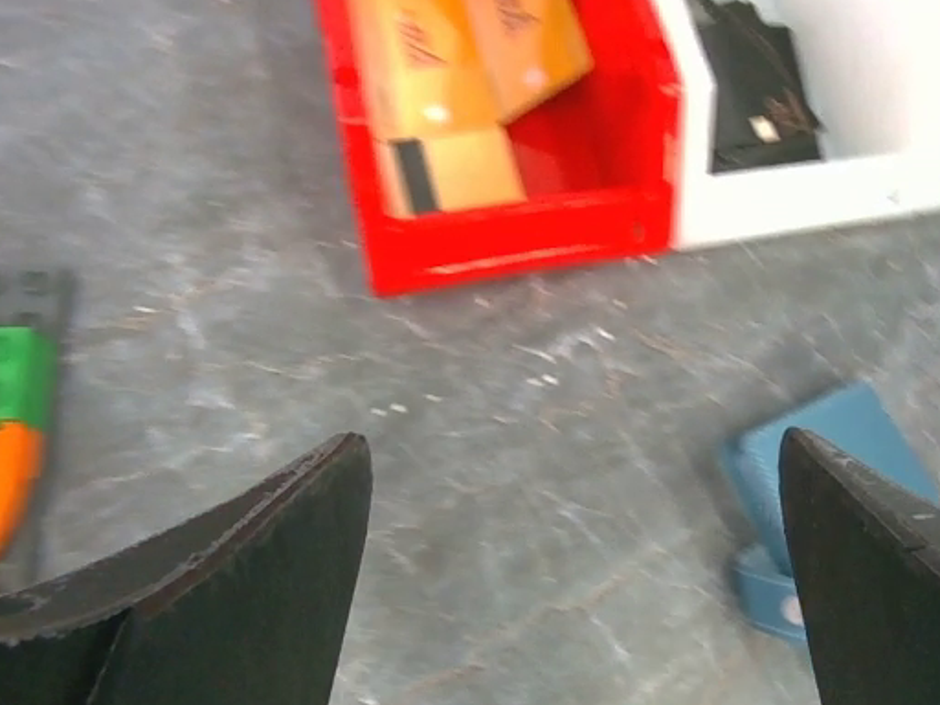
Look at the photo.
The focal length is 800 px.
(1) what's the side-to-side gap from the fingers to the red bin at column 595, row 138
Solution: 0.3 inches to the right.
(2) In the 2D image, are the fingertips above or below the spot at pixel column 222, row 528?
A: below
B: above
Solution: B
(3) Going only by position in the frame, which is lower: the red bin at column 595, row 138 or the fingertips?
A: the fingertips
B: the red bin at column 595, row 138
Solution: A
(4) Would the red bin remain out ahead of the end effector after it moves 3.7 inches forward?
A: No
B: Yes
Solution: B
